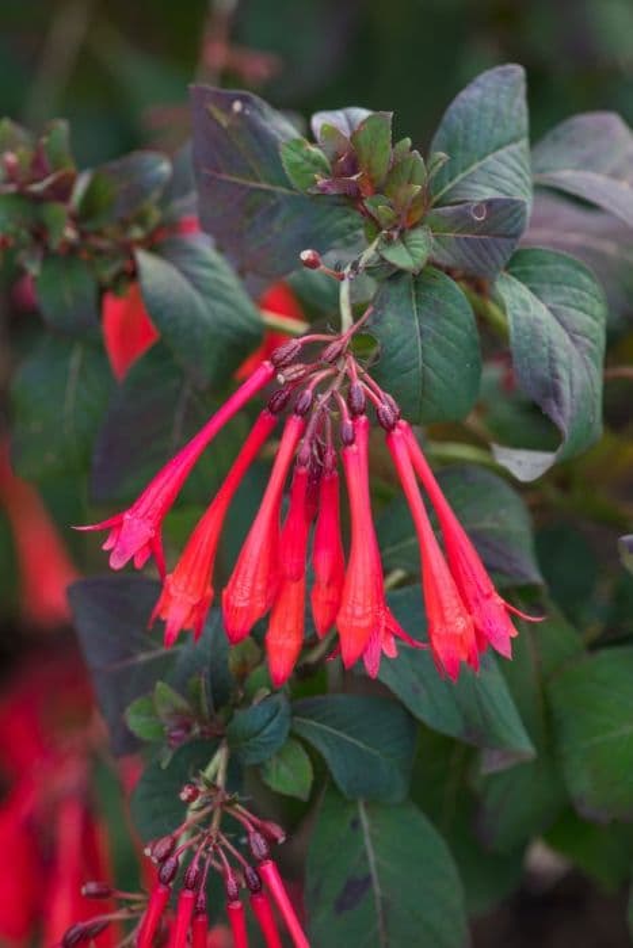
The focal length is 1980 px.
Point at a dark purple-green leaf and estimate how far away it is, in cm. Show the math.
Position in the image: (555, 350)
Edge pixels: (549, 252), (560, 458)
Apparent span = √((560 − 549)² + (458 − 252)²) = 206 px
True span ≈ 3.5 cm
Distance = focal length × true span / apparent span = 1980 × 3.5 / 206 = 33.6 cm
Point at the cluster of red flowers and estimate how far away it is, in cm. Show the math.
Position in the image: (312, 499)
Edge pixels: (186, 446), (507, 649)
Apparent span = √((507 − 186)² + (649 − 446)²) = 380 px
True span ≈ 5.9 cm
Distance = focal length × true span / apparent span = 1980 × 5.9 / 380 = 30.7 cm
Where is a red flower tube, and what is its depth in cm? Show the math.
Position in the image: (435, 576)
Edge pixels: (395, 429), (457, 676)
Apparent span = √((457 − 395)² + (676 − 429)²) = 255 px
True span ≈ 3.9 cm
Distance = focal length × true span / apparent span = 1980 × 3.9 / 255 = 30.3 cm
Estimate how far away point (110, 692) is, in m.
0.38
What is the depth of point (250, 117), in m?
0.35
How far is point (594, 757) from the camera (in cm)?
35.9
